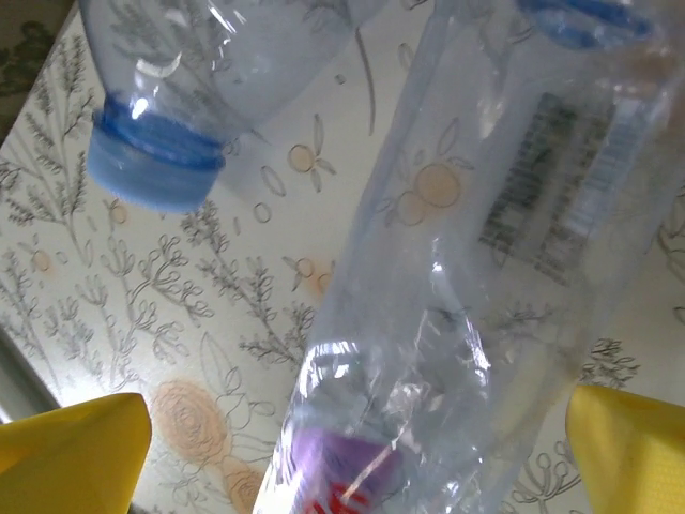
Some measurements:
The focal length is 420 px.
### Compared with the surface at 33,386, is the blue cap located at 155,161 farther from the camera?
nope

